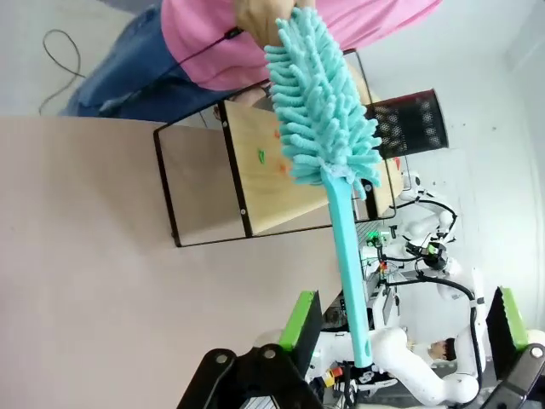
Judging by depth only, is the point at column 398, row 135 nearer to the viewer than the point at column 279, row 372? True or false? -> False.
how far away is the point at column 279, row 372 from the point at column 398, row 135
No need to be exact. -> 59 centimeters.
